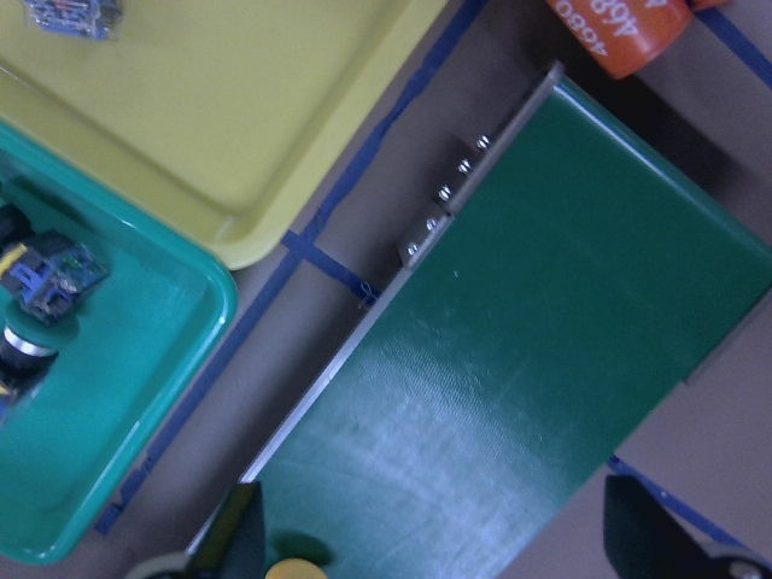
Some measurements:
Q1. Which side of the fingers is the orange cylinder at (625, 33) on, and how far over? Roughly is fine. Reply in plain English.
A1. The side offset from the fingertips to the orange cylinder at (625, 33) works out to 10 cm to the right.

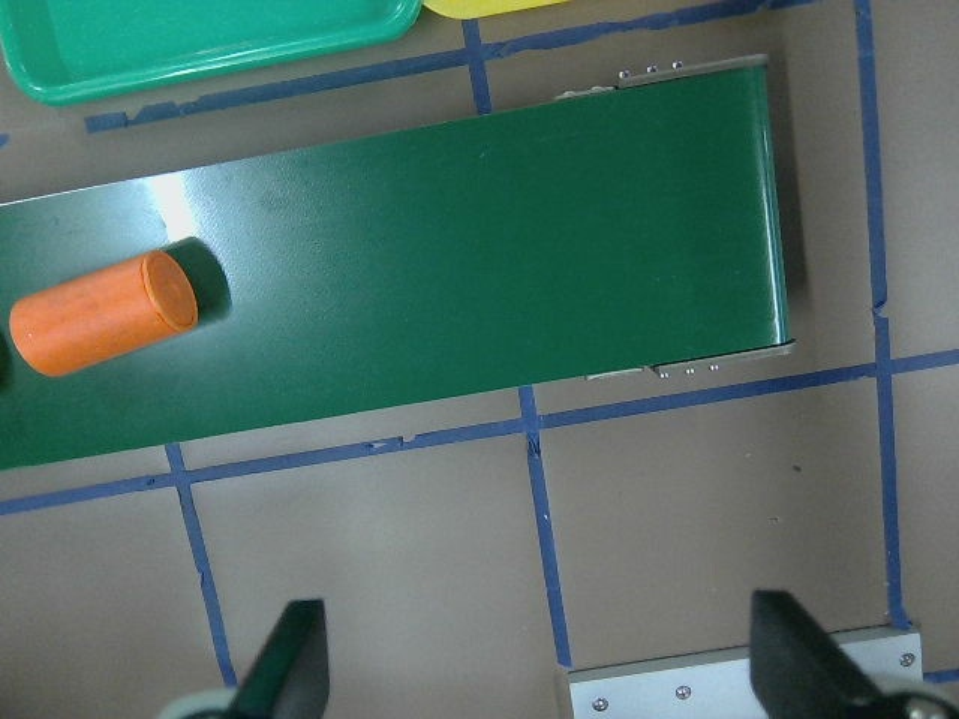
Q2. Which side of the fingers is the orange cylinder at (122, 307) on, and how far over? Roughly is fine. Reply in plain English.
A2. The side offset from the fingertips to the orange cylinder at (122, 307) works out to 20 cm to the left.

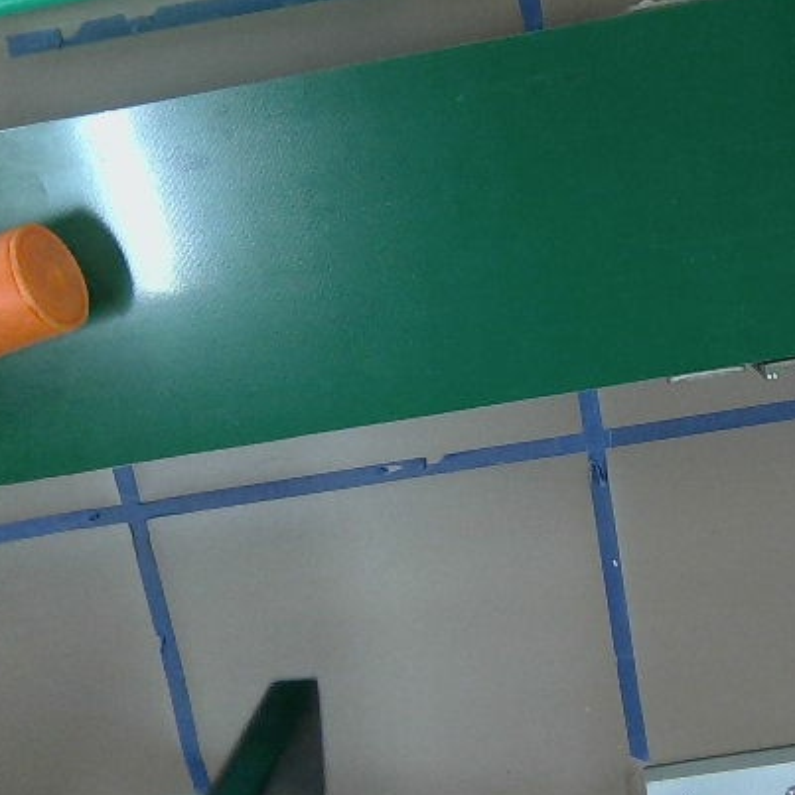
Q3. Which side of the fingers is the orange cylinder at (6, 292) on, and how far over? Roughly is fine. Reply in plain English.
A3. The side offset from the fingertips to the orange cylinder at (6, 292) works out to 22 cm to the left.

